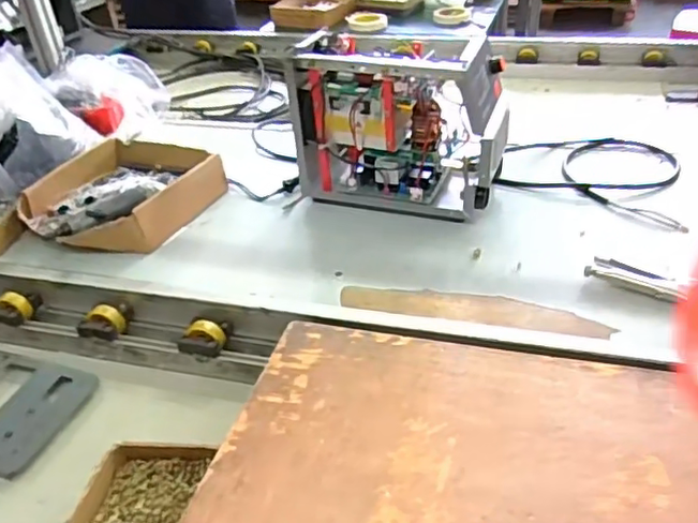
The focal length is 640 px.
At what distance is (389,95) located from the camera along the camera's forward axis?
0.865 metres

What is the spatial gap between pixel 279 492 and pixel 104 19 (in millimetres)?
2544

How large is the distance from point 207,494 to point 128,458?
0.477ft

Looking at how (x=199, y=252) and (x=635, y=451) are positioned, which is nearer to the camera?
(x=635, y=451)

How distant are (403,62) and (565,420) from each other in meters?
0.490

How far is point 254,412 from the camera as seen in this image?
66.1 centimetres

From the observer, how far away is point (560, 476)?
1.882 ft

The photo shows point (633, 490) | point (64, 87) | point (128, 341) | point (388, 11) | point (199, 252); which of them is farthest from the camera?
point (388, 11)

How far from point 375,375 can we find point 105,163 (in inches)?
26.31

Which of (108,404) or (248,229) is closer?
(108,404)

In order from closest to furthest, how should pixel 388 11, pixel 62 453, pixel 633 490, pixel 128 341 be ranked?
pixel 633 490 → pixel 62 453 → pixel 128 341 → pixel 388 11

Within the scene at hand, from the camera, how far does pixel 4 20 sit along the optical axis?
1.657 metres

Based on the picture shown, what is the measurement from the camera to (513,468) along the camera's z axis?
58.6 centimetres

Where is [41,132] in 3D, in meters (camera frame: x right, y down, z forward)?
(-0.471, -0.198, 1.001)

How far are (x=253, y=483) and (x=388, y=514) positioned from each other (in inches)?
5.07

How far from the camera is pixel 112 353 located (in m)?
0.852

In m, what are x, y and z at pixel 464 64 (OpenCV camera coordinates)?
(0.147, -0.249, 0.805)

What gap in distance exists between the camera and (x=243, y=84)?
1.718 metres

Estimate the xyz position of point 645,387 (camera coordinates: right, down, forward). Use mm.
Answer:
(303, 129, 643)

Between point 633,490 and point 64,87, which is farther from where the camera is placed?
point 64,87

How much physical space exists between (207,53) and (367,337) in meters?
1.358

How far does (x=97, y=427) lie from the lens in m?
0.777

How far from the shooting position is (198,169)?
38.73 inches
